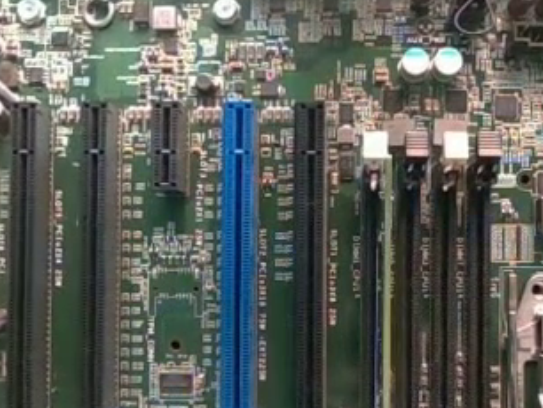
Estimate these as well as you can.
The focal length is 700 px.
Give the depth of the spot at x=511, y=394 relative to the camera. Approximately 19.2 centimetres
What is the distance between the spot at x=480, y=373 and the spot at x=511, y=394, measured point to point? Approximately 1.1 centimetres
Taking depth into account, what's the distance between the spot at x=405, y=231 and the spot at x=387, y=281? Approximately 1.6 centimetres
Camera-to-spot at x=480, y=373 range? Approximately 19.6 centimetres
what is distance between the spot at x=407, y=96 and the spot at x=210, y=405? Approximately 10.8 centimetres
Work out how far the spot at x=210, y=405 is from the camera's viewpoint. Approximately 20.6 centimetres
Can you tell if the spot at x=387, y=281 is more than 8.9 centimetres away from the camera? Yes
